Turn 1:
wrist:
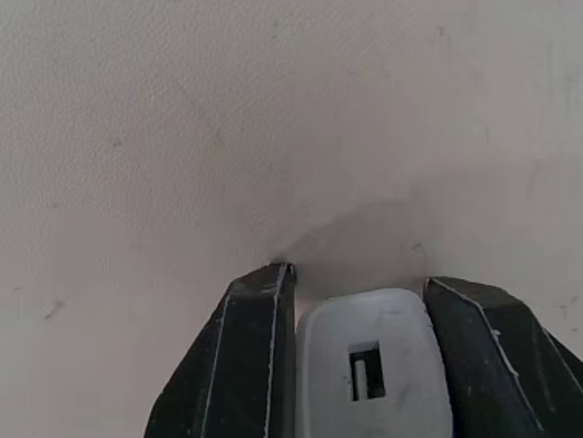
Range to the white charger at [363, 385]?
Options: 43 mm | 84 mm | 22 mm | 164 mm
84 mm
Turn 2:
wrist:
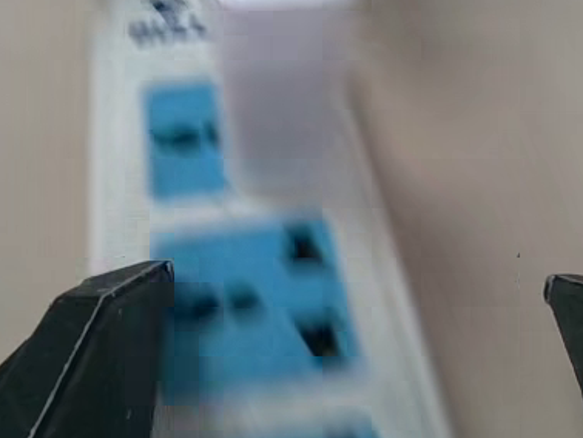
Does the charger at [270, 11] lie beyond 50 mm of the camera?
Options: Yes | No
Yes
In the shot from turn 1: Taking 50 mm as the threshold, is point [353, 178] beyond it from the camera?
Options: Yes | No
Yes
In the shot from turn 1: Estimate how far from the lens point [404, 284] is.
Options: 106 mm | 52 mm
106 mm
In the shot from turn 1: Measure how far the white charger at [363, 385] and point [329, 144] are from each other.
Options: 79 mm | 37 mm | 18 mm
37 mm
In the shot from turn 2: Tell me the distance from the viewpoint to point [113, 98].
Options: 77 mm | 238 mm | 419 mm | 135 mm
135 mm
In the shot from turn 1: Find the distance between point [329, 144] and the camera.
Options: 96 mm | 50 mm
96 mm
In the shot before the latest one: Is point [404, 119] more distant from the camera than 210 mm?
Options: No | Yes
No
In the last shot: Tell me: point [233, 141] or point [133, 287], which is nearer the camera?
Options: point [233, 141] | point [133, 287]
point [133, 287]
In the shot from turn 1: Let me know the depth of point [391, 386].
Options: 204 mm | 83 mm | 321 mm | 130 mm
83 mm
